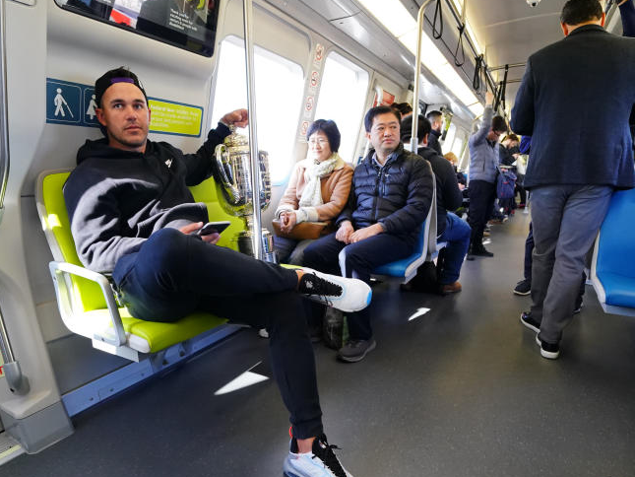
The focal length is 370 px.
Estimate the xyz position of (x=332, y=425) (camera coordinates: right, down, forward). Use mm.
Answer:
(78, 927, 1815)

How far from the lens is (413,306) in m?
3.46

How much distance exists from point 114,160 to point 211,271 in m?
0.89

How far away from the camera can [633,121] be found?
94.0 inches

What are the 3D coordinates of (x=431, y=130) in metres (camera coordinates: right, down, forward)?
(1.24, -1.15, 4.02)

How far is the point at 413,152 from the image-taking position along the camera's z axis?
2.95 m

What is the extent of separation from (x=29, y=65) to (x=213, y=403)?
1820mm

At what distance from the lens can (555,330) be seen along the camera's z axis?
2.34 meters

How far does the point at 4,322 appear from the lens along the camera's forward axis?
1.77 m

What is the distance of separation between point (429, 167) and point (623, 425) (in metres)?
1.93

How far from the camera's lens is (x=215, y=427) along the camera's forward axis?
6.10 ft

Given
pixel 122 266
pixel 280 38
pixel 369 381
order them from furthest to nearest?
pixel 280 38 > pixel 369 381 > pixel 122 266

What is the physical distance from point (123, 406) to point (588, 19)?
352 cm

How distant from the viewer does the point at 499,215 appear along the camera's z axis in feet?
31.0

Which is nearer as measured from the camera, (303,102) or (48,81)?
(48,81)

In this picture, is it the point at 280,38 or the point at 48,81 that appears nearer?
the point at 48,81

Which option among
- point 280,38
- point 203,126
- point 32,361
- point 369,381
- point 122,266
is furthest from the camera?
point 280,38

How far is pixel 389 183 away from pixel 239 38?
1.88 metres

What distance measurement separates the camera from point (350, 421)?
1839 millimetres

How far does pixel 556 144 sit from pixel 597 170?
0.27 meters

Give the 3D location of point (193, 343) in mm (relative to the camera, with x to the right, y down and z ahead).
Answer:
(-851, 732, 2611)

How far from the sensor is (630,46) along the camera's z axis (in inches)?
80.9
